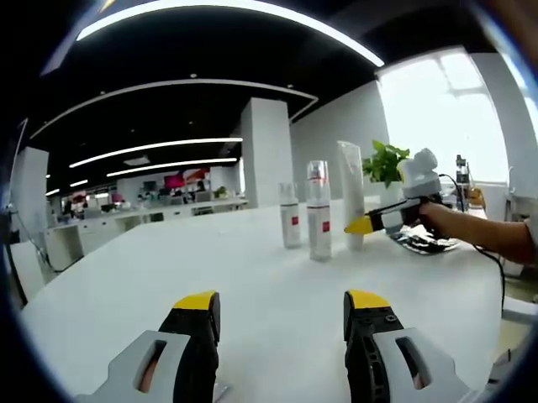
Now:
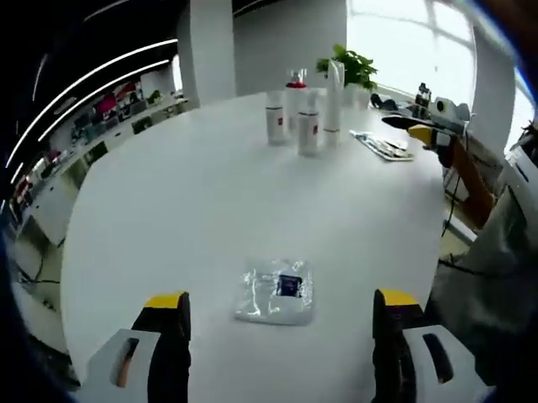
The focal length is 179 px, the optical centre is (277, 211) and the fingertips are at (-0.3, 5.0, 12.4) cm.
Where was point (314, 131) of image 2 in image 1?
[325, 228]
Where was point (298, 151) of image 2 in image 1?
[310, 255]
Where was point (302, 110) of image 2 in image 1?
[310, 203]
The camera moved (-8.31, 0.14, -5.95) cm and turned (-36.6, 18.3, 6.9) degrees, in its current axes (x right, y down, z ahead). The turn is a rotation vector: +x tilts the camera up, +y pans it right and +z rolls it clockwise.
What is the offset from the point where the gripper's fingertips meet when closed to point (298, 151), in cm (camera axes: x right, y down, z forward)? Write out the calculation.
Same point in image 1: (310, 255)
Lens distortion: small
Without the rotation = (310, 255) rotated by (36.6, -18.3, -6.9) degrees = (248, 134)
Shift in x = 248 - 298 = -50 px
Pixels from centre = 248 - 277 = -29 px
Depth = (focal length * move right - pixels from centre * move ahead) / shift = (179 * (-8.31) - (-29) * (-5.95)) / (-50) = (-1487.49 - 172.55) / (-50) = -1660.04 / (-50) = 33.2 cm
Right of the camera ~ 4.0 cm
Down from the camera ~ -11.7 cm
Offset = (right, down, depth) - fingertips = (4.0, -11.7, 33.2) - (-0.3, 5.0, 12.4) = (4.3, -16.7, 20.8) cm
Between the fingers? no
